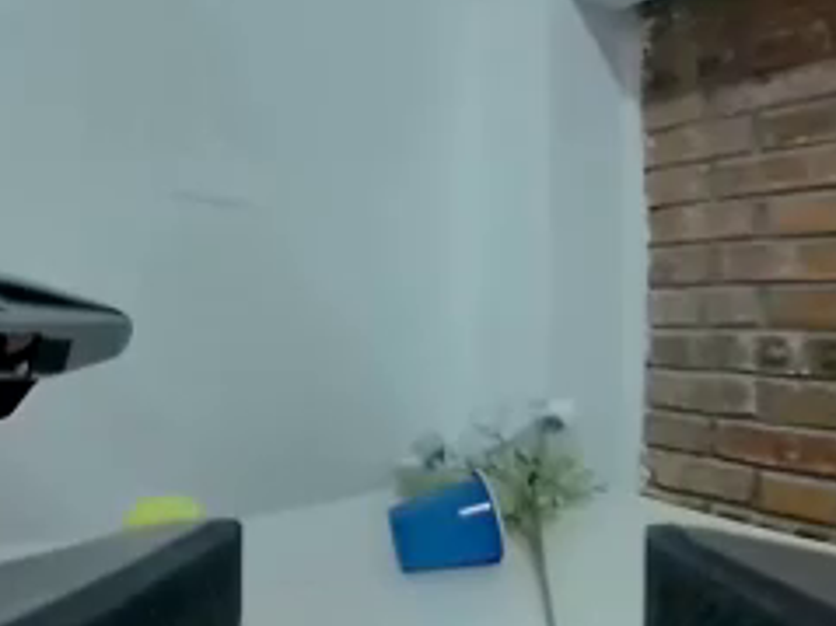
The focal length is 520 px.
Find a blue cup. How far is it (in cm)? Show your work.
Pixel: (442, 529)
Endpoints: (397, 548), (497, 515)
Size in pixels = sqrt((497 - 397)**2 + (548 - 515)**2) = 105 px
Actual size ~ 7.8 cm
Distance = focal length * actual size / size in pixels = 520 * 7.8 / 105 = 38.6 cm
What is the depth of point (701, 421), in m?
0.669
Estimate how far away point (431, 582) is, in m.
0.358
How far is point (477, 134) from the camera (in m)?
0.764
